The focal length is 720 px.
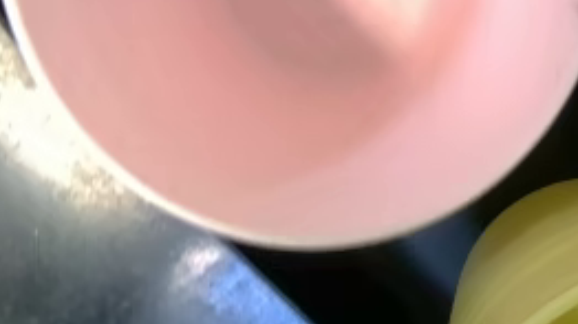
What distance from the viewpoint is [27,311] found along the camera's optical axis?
195 mm

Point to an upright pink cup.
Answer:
[305,12]

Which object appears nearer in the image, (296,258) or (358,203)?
(358,203)

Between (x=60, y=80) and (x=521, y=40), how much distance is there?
0.061m

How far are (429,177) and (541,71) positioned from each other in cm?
2.1

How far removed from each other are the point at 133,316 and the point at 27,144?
2.00 inches

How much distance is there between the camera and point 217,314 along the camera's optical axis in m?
0.194

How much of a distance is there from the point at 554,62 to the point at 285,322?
0.122 meters

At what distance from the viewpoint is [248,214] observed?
3.81 inches

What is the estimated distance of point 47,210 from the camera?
190 mm

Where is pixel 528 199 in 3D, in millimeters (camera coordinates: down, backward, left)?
(9, -172, -60)

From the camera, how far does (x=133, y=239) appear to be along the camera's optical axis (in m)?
0.190

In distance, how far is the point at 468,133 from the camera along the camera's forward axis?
10.2cm

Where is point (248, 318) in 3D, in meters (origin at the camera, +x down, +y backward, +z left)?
(0.042, -0.194, 0.010)

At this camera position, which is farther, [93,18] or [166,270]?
[166,270]

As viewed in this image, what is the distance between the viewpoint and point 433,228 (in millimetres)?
187

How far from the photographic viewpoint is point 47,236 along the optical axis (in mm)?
191
